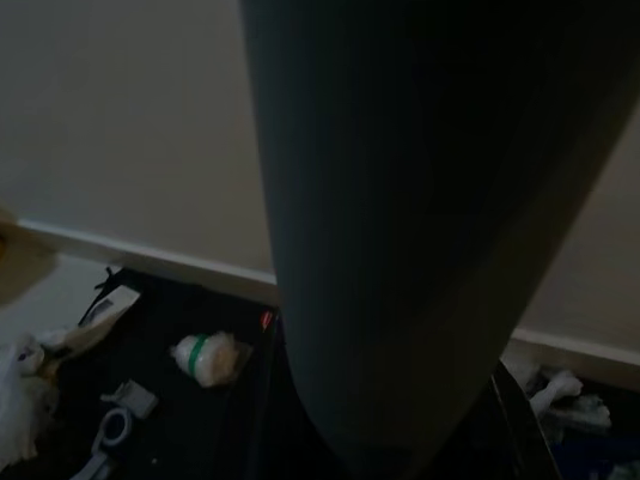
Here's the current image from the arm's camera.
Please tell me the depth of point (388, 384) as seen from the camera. 6.3 centimeters
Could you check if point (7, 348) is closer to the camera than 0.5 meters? No
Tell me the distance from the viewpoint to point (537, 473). 6.4 centimeters
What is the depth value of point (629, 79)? 4.2 centimeters
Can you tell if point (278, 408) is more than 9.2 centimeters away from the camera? No
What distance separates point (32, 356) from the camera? 84.6 centimeters
